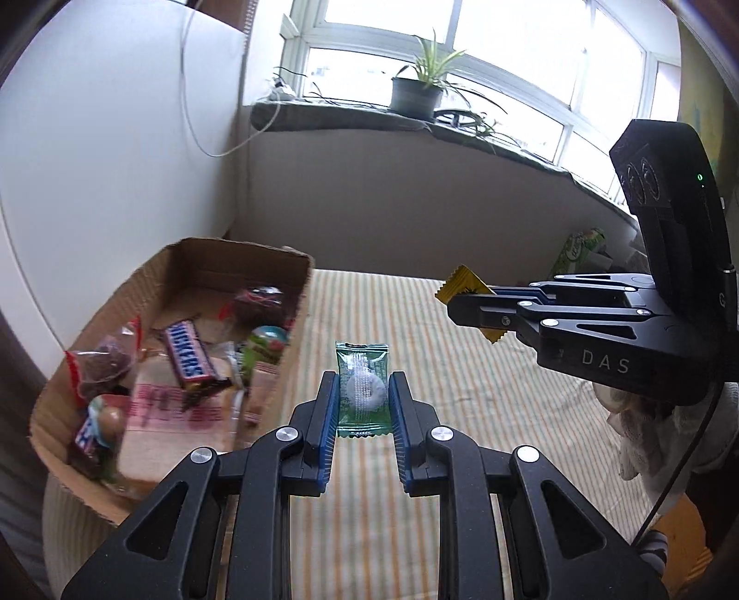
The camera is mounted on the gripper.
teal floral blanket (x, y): not in this picture
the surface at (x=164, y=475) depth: 11.3 centimetres
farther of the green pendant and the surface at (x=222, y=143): not visible
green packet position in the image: (x=361, y=388)
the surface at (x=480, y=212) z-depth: 74.6 centimetres
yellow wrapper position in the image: (x=462, y=282)
